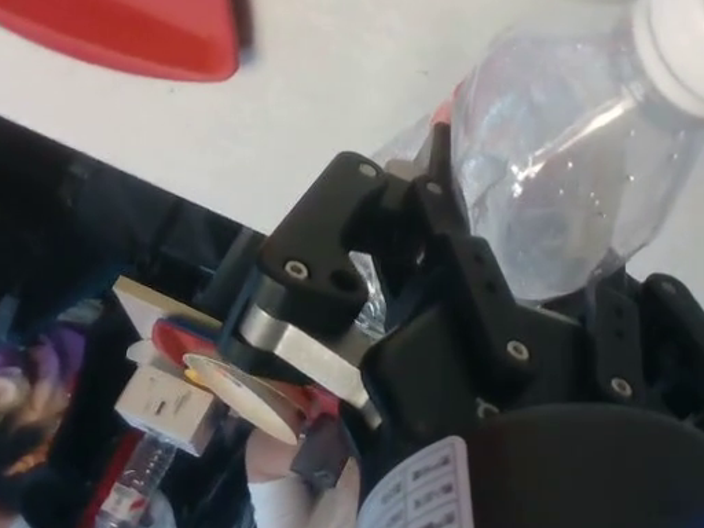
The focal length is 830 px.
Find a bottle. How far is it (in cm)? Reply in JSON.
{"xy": [128, 499], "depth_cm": 143.8}
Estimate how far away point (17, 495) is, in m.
2.653
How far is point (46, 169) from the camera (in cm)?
143.8
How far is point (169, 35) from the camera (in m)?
0.463
